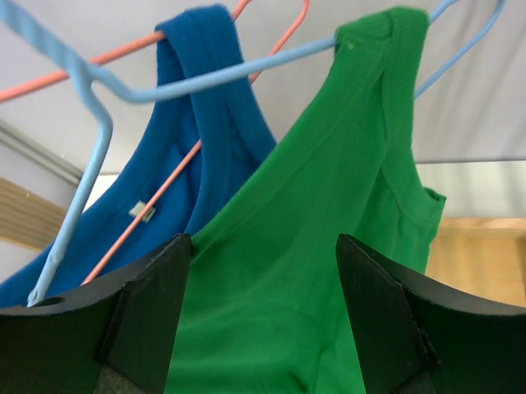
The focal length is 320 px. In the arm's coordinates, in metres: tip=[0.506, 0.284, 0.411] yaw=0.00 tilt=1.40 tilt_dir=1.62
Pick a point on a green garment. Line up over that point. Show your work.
Green garment: at (265, 327)
Where the gripper would land: (320, 313)
Offset right in the image ≈ -0.040 m
Offset up in the image ≈ -0.017 m
Image right, in the arm's axes = (cos(yaw), sin(yaw)) = (cos(0.00), sin(0.00)) = (1.000, 0.000)
Image up, in the arm's axes = (-sin(yaw), cos(yaw)) = (0.000, 1.000)
Move = offset right × image right + offset up × image up = -0.040 × (1.000, 0.000) + (-0.017) × (0.000, 1.000) = (-0.040, -0.017) m
Target = tip + move = (0.506, 0.284) + (-0.040, -0.017) = (0.466, 0.267) m
Length of the move = √((-0.040)² + (-0.017)²) = 0.043 m
Lined up already (within 0.02 m)? 0.043 ≥ 0.02, so no
